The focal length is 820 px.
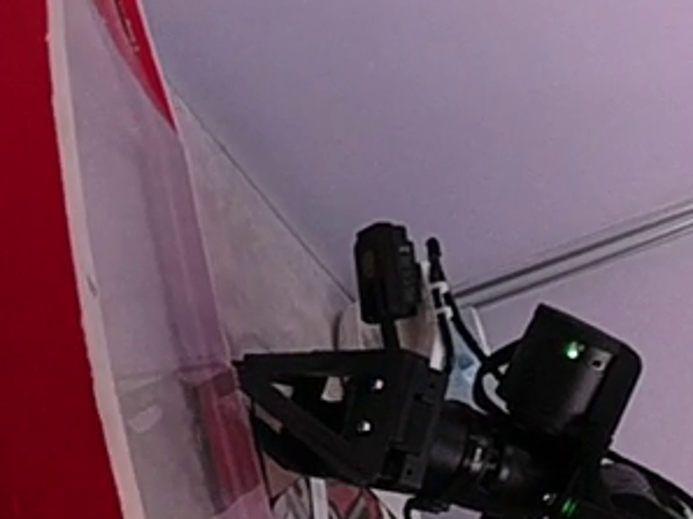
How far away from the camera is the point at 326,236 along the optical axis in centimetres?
84.9

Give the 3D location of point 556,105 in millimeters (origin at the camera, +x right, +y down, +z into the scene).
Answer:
(194, -141, 734)

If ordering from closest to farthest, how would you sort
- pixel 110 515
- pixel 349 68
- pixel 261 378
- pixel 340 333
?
pixel 110 515 < pixel 261 378 < pixel 349 68 < pixel 340 333

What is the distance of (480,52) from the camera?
655mm

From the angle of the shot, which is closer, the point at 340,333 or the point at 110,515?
the point at 110,515

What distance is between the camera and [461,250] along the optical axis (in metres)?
0.932

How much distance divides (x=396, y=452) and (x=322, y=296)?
38.7 cm

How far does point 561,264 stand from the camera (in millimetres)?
988

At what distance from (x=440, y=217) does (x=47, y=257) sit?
2.524 ft

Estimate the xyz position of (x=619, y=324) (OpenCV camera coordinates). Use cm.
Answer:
(32.8, 8.2, 95.3)

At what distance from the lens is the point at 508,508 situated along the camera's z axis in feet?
1.463

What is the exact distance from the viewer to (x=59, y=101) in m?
0.120

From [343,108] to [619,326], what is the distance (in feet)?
1.559

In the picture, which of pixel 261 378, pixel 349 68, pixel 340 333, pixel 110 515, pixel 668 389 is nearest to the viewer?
pixel 110 515

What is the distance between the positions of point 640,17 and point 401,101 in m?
0.220

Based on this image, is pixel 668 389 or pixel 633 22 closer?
pixel 633 22

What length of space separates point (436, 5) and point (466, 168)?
8.98 inches

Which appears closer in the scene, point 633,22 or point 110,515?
point 110,515

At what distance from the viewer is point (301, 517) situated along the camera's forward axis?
0.515 metres

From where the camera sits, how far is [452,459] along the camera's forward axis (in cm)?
42.5

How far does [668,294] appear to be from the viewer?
0.945 meters

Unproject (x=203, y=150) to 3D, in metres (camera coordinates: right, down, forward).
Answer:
(-0.105, -0.079, 0.594)
